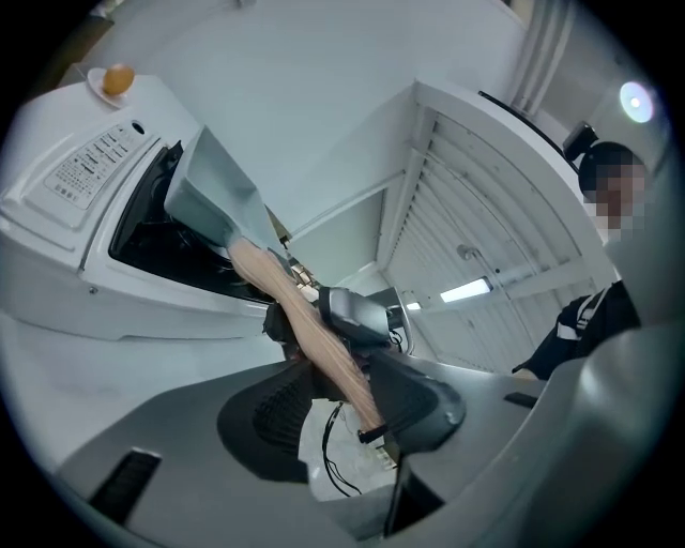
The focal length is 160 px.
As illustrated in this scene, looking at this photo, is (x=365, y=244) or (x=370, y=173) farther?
(x=365, y=244)

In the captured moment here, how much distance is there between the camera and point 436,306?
134.65 inches

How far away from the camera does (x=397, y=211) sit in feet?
8.66

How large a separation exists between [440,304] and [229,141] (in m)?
4.09

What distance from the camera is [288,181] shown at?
4.004 ft

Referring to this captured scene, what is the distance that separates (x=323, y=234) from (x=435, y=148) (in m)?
1.97

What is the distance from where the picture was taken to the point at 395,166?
171.3 centimetres

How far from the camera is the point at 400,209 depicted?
8.370 feet

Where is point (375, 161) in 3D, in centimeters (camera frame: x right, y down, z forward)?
(33.9, -120.7, 149.9)

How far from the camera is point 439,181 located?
1.70 m

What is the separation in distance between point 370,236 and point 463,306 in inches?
93.01

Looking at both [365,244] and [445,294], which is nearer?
[445,294]

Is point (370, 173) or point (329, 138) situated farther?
point (370, 173)

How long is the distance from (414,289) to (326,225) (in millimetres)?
3410

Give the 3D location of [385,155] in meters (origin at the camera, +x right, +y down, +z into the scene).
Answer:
(0.461, -1.289, 1.495)

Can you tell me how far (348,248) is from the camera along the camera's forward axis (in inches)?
140.09

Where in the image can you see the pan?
(209,187)

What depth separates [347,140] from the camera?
114.8cm

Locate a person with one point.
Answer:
(599, 310)

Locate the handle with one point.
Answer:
(300,317)
